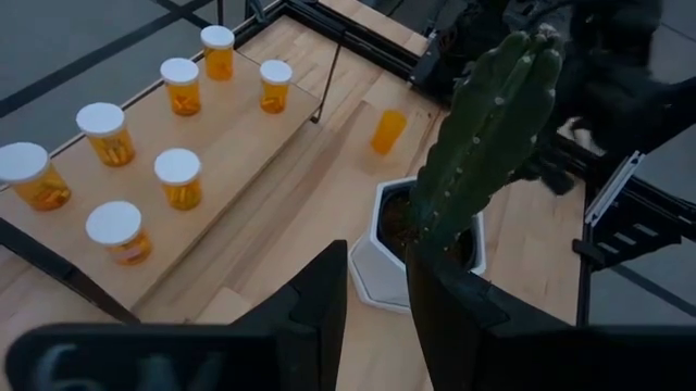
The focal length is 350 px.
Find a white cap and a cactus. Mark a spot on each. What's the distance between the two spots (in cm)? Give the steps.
White cap: at (25, 161), depth ~ 33.5 cm
Cactus: at (494, 123), depth ~ 24.1 cm
Difference in the image plane ~ 41.2 cm
Depth difference = 33.5 - 24.1 = 9.4 cm
Total distance = sqrt(difference in the image plane**2 + depth difference**2) = sqrt(41.2**2 + 9.4**2) = 42.3 cm
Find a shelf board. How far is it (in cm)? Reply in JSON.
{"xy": [237, 136], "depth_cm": 49.7}
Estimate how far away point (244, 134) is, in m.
0.502
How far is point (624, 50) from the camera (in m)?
0.368
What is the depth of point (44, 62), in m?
1.566
